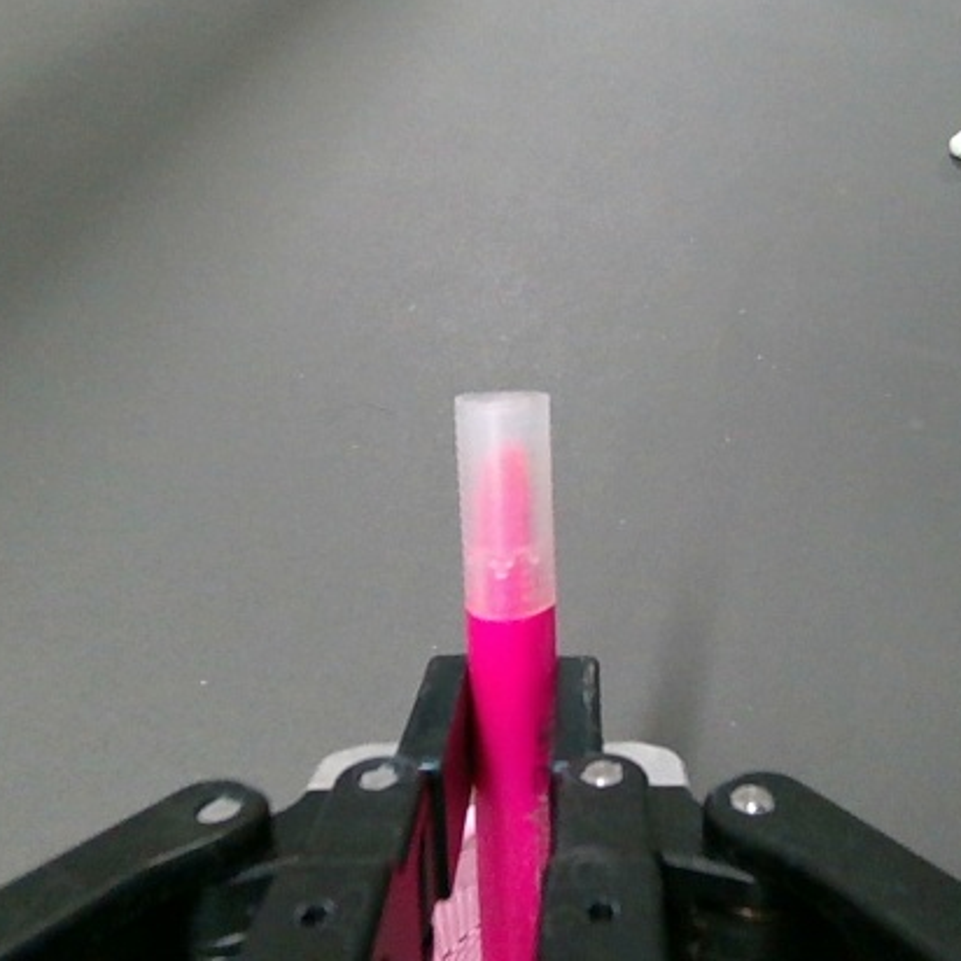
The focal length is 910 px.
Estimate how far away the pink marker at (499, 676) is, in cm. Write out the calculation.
Physical size ~ 1.4 cm
Endpoints: (469, 678), (553, 675)
Apparent size = sqrt((553 - 469)**2 + (678 - 675)**2) = 84 px
Depth = focal length * physical size / apparent size = 910 * 1.4 / 84 = 15.2 cm
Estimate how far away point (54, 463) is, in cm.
33.9
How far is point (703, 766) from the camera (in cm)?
28.3
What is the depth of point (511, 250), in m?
0.434
